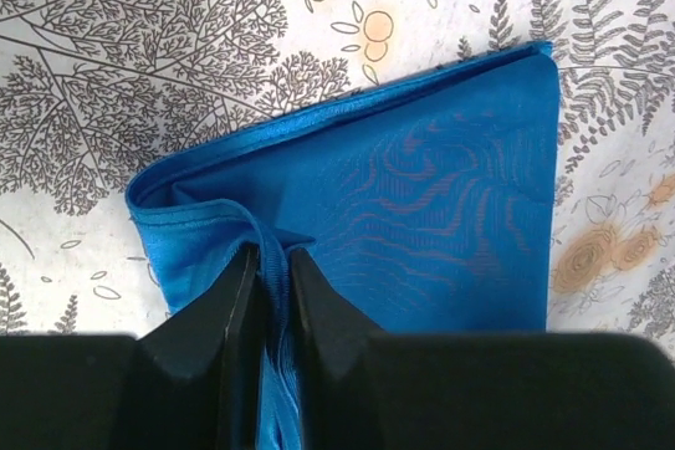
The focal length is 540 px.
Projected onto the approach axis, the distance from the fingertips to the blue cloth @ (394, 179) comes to 5 centimeters.
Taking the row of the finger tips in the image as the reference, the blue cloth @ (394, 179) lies above it.
